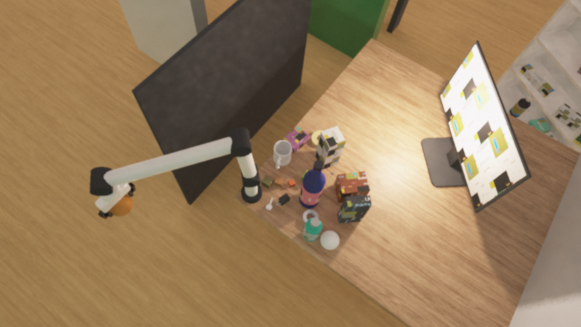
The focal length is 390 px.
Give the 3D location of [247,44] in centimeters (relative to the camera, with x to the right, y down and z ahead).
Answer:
(-18.2, -50.3, 162.3)

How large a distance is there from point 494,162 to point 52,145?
2255 mm

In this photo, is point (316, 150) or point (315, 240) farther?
point (316, 150)

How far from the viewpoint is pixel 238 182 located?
7.193 ft

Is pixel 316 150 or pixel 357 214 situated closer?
pixel 357 214

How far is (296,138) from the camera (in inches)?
61.03

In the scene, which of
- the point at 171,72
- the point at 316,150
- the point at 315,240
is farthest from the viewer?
the point at 316,150

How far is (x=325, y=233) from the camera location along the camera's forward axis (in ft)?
4.46

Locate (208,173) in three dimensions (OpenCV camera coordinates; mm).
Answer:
(-440, 53, 2067)

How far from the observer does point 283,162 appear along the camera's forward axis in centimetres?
150.1

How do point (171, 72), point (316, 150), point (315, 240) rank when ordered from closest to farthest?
point (171, 72)
point (315, 240)
point (316, 150)

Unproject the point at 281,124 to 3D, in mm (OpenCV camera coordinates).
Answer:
(-52, -240, 2381)

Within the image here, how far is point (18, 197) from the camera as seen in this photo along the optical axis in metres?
2.08

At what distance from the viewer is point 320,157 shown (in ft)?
4.92

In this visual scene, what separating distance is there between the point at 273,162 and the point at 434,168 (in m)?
0.64

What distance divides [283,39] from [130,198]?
3.488 feet

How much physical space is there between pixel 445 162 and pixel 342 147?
462mm

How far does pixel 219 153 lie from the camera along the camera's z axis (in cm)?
108.0

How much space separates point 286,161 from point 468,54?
0.76 m

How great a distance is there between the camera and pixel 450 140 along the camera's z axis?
5.292 ft

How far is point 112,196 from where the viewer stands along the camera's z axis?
3.764 feet

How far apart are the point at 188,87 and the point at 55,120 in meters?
1.34
